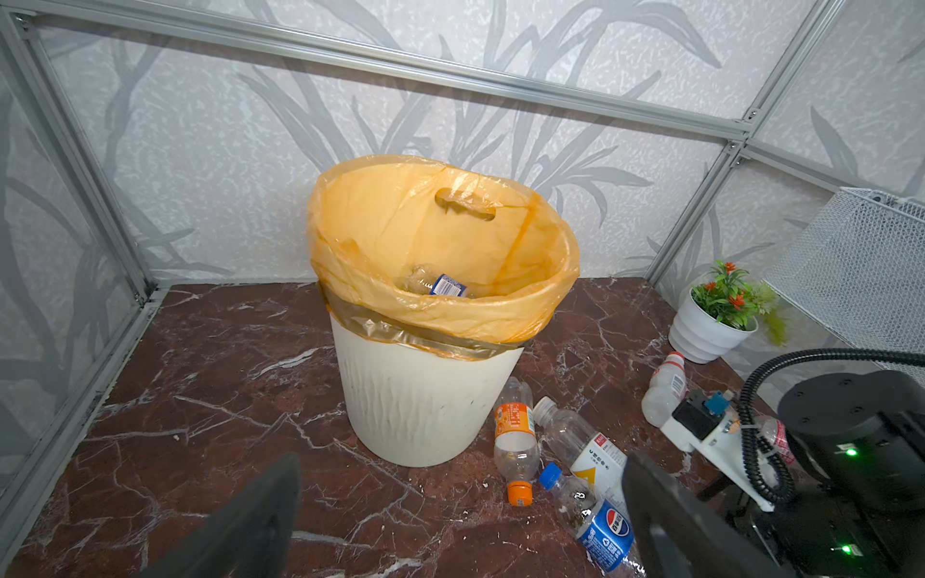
In the end effector frame, the vertical misalignment between the approach axis and the blue-labelled bottle seen at (592, 520) is 31.6 centimeters down.
Measured left/right from the fingertips, the blue-labelled bottle seen at (592, 520) sits 15.7 centimeters right.
Depth-wise, along the approach, the blue-labelled bottle seen at (592, 520) lies in front of the fingers by 16.2 centimeters.
Measured along the approach axis, the fingertips are short of the bin seen at (400, 213) by 38.4 centimeters.
